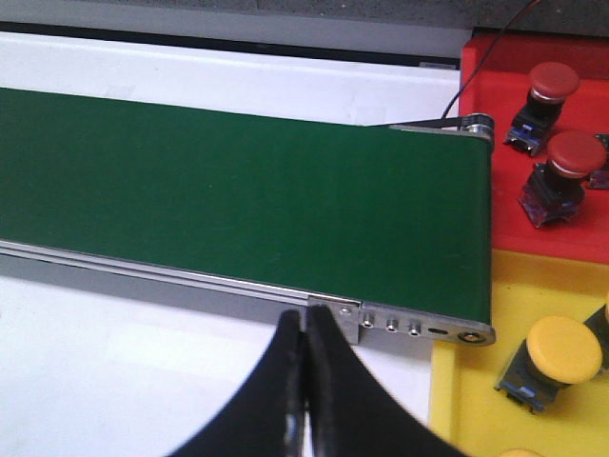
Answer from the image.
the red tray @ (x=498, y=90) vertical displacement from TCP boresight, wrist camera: 0.9 inches up
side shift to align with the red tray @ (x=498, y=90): 7.6 inches right
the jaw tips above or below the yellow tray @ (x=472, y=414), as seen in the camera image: above
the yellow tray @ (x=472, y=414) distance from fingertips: 9.6 inches
